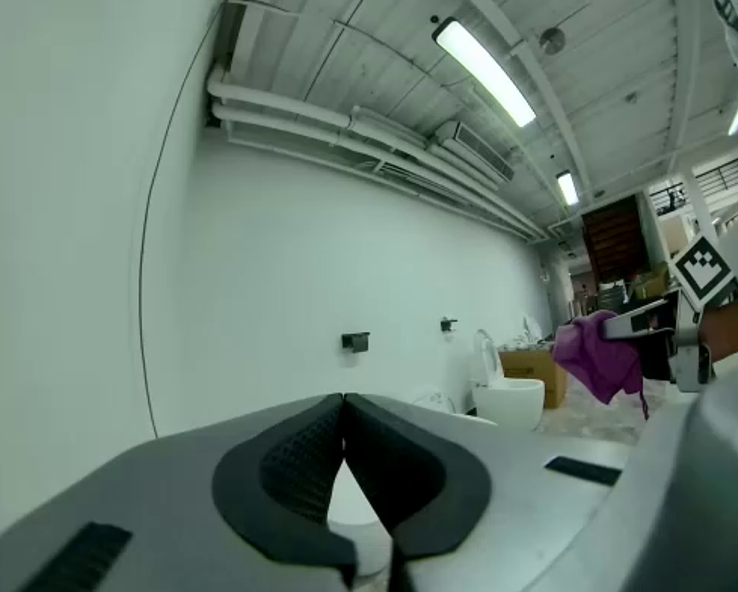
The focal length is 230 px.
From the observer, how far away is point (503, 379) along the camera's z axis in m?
2.194

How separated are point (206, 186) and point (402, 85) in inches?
66.77

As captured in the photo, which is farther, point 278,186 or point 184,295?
point 278,186

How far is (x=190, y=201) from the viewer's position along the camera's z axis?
1.122m

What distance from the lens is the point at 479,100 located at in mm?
1412

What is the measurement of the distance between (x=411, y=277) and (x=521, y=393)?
4.849 feet

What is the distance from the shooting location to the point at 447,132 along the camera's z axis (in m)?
1.833

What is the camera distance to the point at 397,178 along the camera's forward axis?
2.261 m

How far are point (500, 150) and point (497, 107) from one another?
0.719 m

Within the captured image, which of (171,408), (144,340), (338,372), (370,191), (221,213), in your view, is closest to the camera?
(144,340)

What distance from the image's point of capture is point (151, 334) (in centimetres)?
60.1

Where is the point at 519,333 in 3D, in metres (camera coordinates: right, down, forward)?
(2.579, 0.643, 3.608)

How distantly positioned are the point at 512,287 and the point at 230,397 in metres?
4.229

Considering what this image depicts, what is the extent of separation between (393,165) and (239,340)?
2.039 meters

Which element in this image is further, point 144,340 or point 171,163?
point 171,163

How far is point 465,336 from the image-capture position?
2547 mm

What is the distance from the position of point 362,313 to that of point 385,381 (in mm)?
576

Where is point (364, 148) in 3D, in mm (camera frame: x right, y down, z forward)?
(-13, -1199, 1661)

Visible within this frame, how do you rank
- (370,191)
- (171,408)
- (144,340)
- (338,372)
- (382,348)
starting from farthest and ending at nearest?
(370,191) → (382,348) → (338,372) → (171,408) → (144,340)

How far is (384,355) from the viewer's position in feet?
5.949

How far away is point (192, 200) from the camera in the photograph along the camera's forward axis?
112.9 centimetres

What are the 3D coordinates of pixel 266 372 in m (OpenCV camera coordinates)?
(-0.612, 0.472, 1.267)

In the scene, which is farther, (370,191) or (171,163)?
(370,191)
